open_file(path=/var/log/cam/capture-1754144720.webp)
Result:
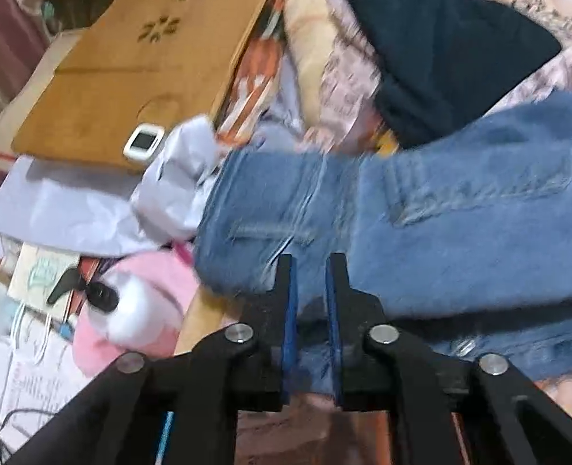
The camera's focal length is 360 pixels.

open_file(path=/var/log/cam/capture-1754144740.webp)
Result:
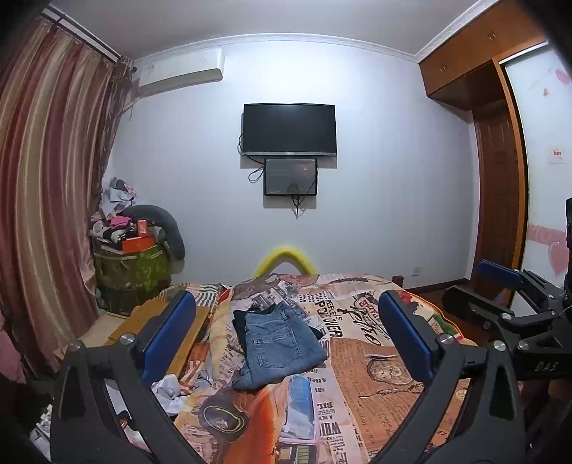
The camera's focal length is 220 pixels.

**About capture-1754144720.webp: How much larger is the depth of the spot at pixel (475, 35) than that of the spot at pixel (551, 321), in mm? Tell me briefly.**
Just about 213 mm.

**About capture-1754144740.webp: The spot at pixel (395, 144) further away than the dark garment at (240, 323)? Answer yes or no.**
Yes

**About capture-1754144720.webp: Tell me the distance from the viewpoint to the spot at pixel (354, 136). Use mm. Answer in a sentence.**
The camera is 343 mm from the spot at pixel (354, 136).

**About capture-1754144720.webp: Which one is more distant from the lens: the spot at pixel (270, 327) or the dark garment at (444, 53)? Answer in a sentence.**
The dark garment at (444, 53) is deeper.

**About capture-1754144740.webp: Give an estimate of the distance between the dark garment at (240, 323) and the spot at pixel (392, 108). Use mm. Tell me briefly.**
Just about 2054 mm.

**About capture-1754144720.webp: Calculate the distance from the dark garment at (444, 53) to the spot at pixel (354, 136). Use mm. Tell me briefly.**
roughly 182 mm

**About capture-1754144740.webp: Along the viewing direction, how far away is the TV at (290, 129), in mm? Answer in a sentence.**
I'd estimate 1564 mm.

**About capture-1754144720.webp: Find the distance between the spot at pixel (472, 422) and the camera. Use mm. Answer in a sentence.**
The camera is 58 mm from the spot at pixel (472, 422).

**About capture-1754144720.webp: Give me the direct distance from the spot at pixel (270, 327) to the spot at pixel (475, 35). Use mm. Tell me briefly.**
Roughly 455 mm.

